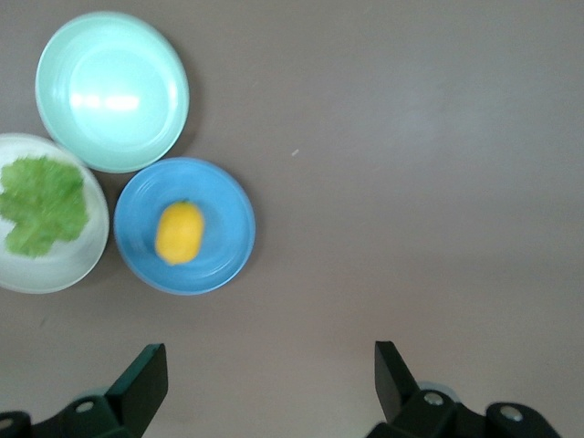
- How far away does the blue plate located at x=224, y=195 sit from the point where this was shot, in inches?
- It's about 19.6 in away.
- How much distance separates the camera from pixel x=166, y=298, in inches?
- It's roughly 21.5 in from the lens.
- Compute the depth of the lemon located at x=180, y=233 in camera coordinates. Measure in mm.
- It's about 459 mm away.
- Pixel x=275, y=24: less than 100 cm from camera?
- yes
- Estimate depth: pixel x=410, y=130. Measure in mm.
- Its depth is about 493 mm.
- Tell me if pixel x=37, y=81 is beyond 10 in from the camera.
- yes
